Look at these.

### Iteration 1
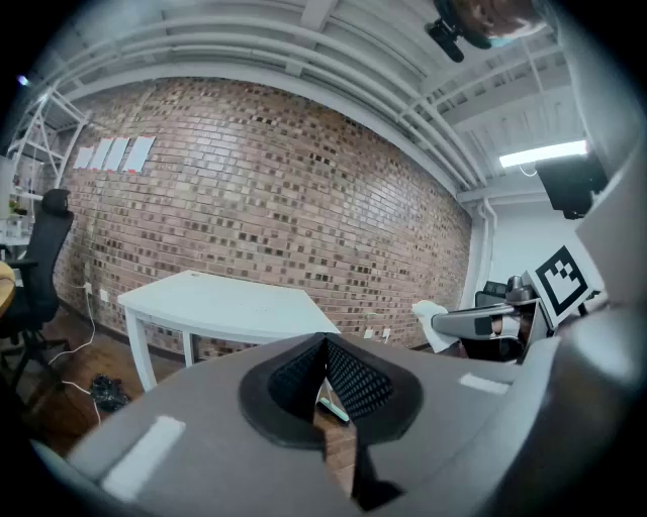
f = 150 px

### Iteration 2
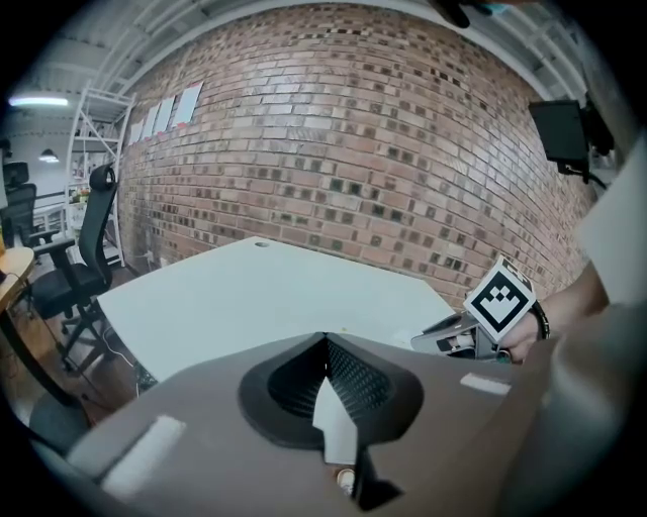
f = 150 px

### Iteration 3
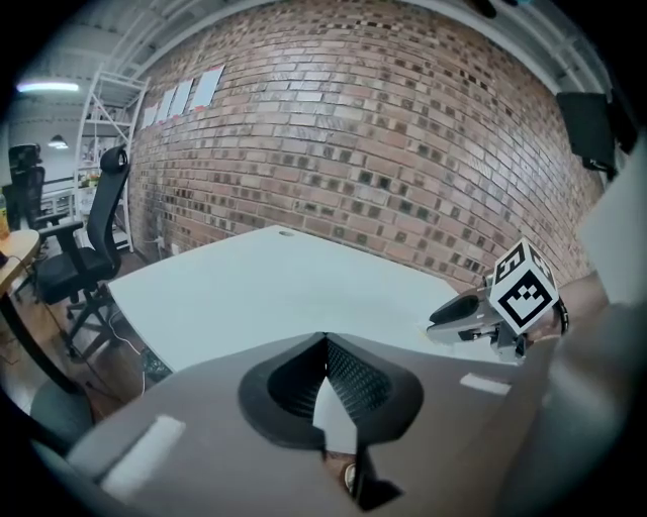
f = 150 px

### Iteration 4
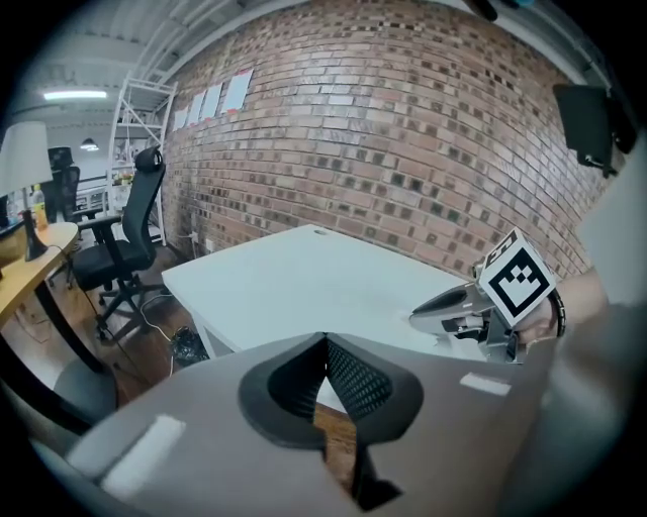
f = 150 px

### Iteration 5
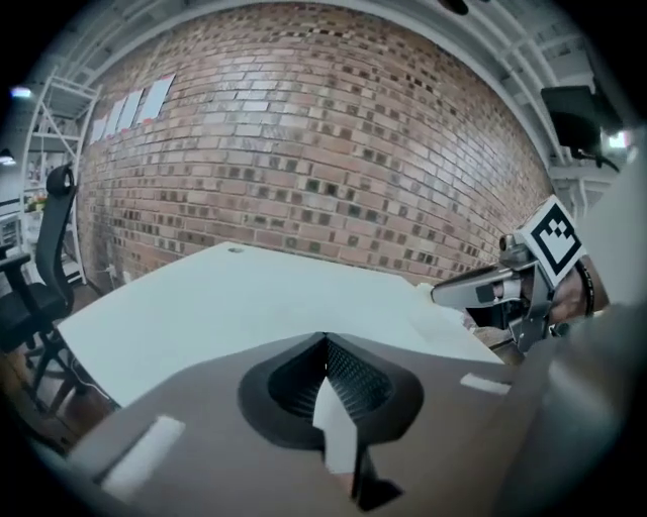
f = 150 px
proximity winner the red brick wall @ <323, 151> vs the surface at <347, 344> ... the surface at <347, 344>
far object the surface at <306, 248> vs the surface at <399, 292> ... the surface at <306, 248>
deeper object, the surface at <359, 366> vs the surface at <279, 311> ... the surface at <279, 311>
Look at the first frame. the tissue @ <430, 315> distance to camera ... 17.1 centimetres
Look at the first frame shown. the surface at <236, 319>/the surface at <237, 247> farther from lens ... the surface at <237, 247>
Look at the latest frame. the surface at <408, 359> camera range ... 6.5 centimetres
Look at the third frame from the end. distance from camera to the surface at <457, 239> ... 53.1 centimetres
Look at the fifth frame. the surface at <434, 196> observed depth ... 60.1 centimetres
